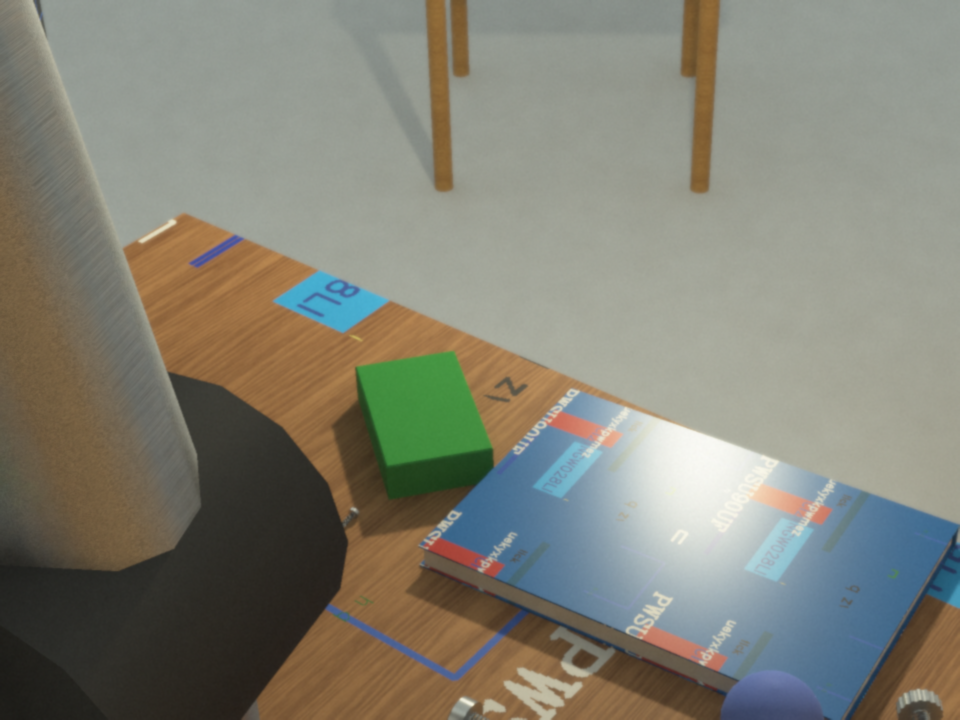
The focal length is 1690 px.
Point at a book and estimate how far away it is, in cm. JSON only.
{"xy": [694, 552], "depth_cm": 80.2}
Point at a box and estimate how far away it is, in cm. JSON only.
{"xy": [423, 424], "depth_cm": 87.2}
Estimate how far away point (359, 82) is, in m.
2.82
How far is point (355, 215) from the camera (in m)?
2.47
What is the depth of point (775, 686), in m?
0.69
